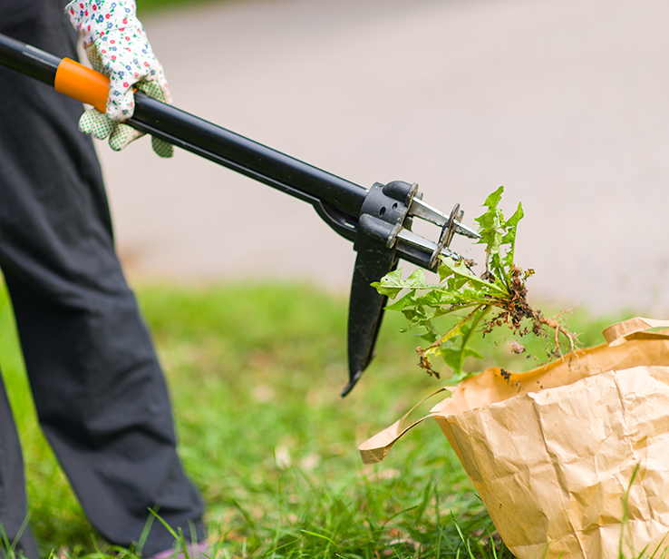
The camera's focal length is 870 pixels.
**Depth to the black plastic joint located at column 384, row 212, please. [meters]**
About 0.872 m from the camera.

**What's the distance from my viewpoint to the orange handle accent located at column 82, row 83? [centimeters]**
That's 92.5 cm.

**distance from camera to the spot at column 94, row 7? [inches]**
The spot at column 94, row 7 sits about 36.5 in away.

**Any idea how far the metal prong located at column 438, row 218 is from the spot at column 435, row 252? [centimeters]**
Roughly 4.4 cm in a straight line.

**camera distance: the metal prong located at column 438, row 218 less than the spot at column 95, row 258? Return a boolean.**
True

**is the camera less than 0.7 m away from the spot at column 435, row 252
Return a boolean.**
False

